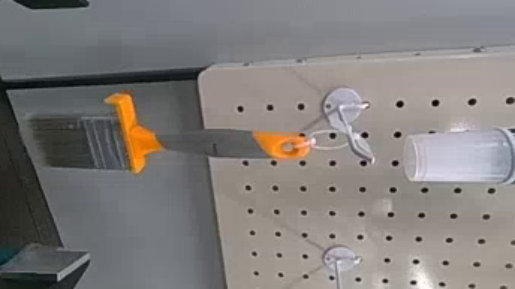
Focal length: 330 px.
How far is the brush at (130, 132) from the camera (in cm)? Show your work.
True size: about 22.4 cm
Opposite edges: (31, 126), (309, 143)
Size in the image = sqrt((309 - 31)^2 + (143 - 126)^2) = 279 px
Depth = focal length * true size / size in the image = 330 * 22.4 / 279 = 26.5 cm
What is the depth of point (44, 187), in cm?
44.2
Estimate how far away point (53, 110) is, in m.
0.39
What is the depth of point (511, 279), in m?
0.33
